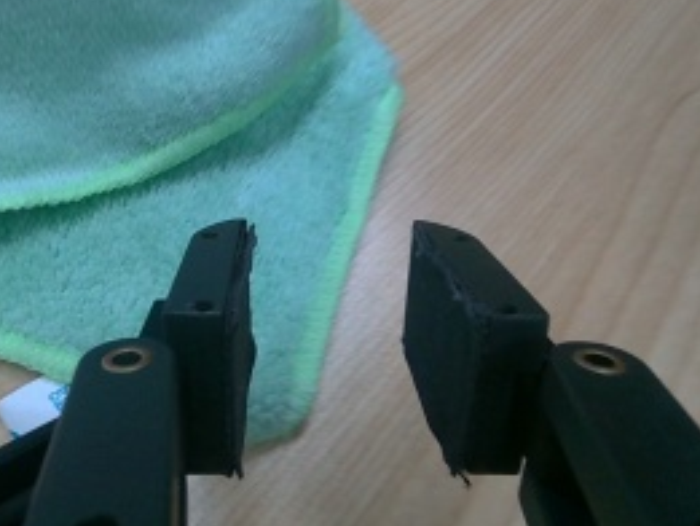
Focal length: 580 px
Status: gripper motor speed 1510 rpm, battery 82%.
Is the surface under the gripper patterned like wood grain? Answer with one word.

Yes

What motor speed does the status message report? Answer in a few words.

1510 rpm

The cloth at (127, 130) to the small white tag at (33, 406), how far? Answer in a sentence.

distance from the cloth at (127, 130) to the small white tag at (33, 406) is roughly 7.4 centimetres

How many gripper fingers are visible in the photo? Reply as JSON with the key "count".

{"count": 2}

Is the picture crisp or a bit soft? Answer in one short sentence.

The picture is a bit soft and lacks fine detail.

